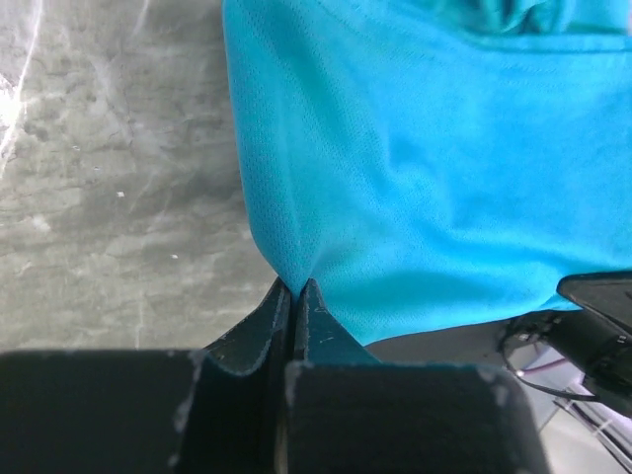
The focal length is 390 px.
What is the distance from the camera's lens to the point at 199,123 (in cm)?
17.4

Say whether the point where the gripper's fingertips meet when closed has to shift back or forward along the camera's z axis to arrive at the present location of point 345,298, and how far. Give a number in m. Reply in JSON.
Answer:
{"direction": "forward", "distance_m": 0.030}

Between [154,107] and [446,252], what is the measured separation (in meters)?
0.159

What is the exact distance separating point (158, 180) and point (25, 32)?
0.230 feet

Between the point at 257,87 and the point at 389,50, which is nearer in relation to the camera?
the point at 257,87

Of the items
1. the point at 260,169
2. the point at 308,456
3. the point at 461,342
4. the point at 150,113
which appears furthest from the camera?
the point at 461,342

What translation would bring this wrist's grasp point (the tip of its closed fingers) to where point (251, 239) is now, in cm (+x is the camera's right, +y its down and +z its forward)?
(-3.0, -1.8, 7.2)

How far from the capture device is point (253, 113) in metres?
0.138

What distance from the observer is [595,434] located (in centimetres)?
69.1

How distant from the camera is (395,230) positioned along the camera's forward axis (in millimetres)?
193

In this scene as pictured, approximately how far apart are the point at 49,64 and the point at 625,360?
53.7 cm

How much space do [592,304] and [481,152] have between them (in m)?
0.120

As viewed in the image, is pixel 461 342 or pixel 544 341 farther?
pixel 544 341

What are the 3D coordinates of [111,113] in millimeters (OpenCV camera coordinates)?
(-83, -52, 156)

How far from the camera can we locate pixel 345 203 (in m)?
0.178

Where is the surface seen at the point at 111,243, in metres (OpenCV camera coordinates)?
(-0.098, 0.002, 0.185)

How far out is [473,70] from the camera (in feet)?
0.677

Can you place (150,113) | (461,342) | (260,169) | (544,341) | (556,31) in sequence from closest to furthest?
(260,169)
(150,113)
(556,31)
(461,342)
(544,341)

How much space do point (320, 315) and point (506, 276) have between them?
16.5cm

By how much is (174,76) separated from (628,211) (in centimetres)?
26.8

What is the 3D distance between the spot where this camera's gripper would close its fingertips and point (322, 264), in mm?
23

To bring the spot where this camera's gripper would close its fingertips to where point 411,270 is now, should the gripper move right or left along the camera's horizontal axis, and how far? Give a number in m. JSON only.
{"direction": "right", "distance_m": 0.056}

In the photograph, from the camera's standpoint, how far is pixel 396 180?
0.189m

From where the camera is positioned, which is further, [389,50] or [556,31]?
[556,31]

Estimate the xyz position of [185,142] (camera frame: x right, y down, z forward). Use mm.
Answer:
(-59, -44, 176)

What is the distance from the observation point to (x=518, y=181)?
0.229 m

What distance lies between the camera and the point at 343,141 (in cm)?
17.3
